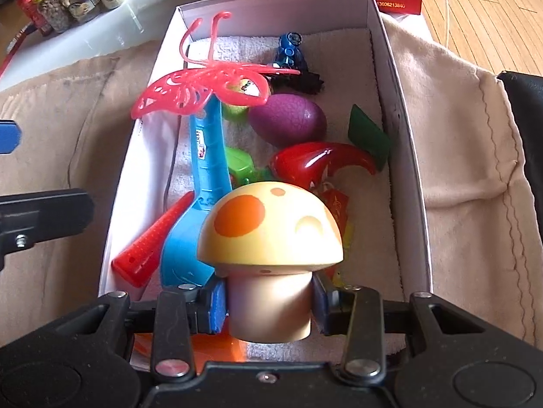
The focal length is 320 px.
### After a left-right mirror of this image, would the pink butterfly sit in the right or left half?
right

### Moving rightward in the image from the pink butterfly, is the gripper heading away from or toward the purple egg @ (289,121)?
toward

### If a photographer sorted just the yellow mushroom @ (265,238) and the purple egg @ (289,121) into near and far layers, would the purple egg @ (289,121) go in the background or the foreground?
the background

